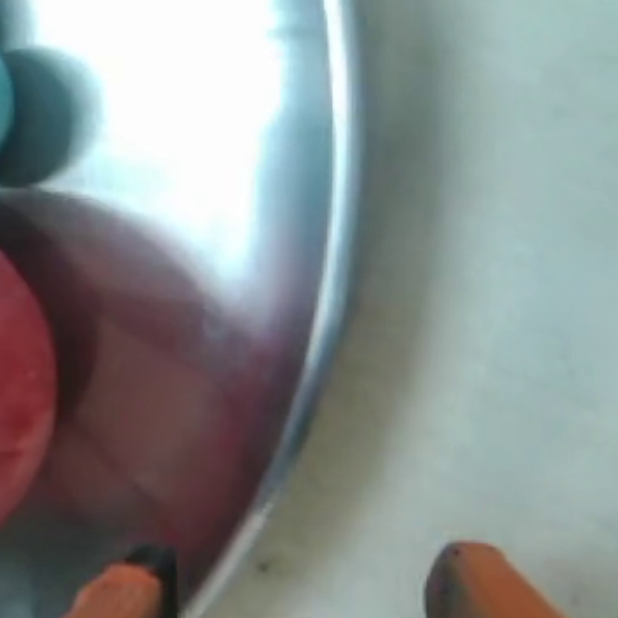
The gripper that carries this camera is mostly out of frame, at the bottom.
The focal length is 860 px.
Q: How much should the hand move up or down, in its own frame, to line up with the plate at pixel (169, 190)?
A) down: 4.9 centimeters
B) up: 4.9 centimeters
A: B) up: 4.9 centimeters
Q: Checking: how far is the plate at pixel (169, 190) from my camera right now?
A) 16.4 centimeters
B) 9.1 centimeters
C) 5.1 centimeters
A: A) 16.4 centimeters
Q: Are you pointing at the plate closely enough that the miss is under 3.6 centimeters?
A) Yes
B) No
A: B) No
